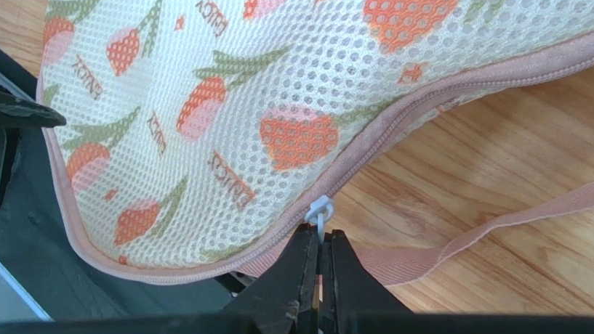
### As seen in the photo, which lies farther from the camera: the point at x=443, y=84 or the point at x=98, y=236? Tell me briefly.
The point at x=98, y=236, by depth.

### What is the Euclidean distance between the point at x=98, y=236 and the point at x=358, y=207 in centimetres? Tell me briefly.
About 10.4 centimeters, straight-line.

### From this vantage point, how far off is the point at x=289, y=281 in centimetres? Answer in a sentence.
Its depth is about 9.8 centimeters.

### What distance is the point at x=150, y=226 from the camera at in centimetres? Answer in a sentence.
Its depth is about 17.0 centimeters.

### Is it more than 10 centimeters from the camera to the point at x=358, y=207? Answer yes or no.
yes

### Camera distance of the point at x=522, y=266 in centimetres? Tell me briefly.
16.5 centimeters from the camera.

